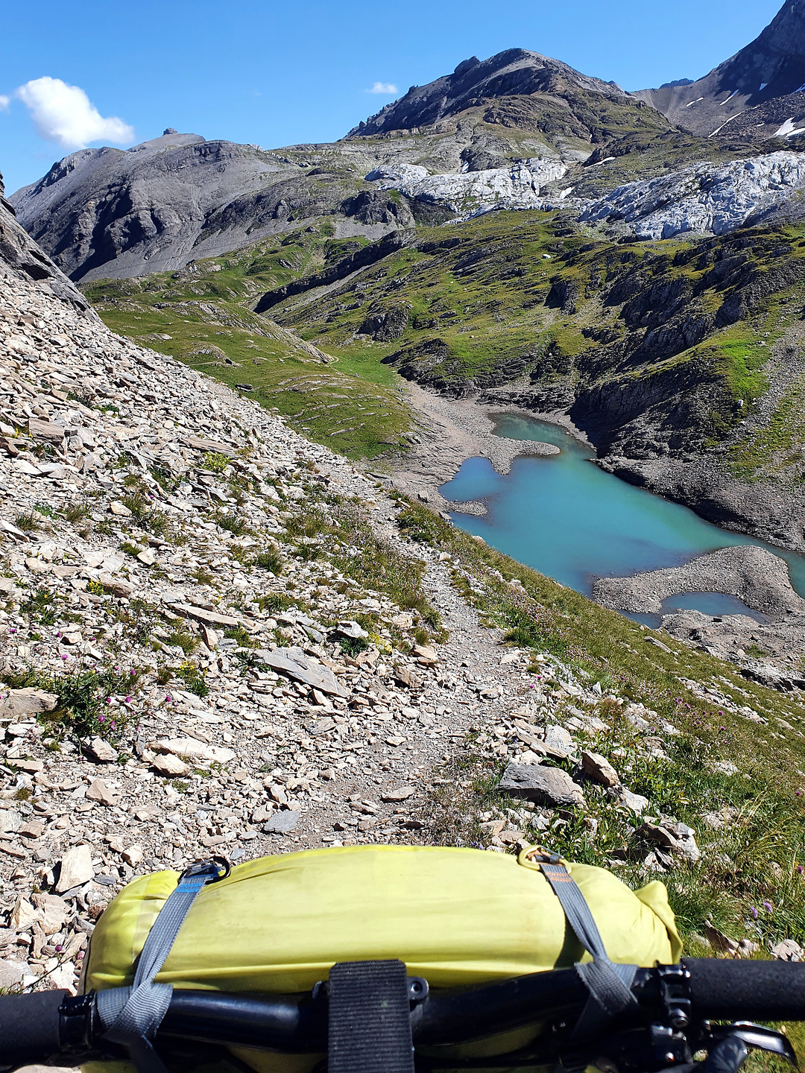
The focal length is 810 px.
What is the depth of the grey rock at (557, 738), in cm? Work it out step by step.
Endpoints: (545, 734), (575, 747)
True size ≈ 15.9 cm
Size in the image = √((575 − 545)² + (747 − 734)²) = 33 px
Distance = focal length × true size ÷ size in the image = 810 × 15.9 ÷ 33 = 390.3 cm
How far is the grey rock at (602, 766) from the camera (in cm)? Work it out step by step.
Endpoints: (582, 753), (618, 783)
True size ≈ 20.6 cm
Size in the image = √((618 − 582)² + (783 − 753)²) = 47 px
Distance = focal length × true size ÷ size in the image = 810 × 20.6 ÷ 47 = 355.0 cm
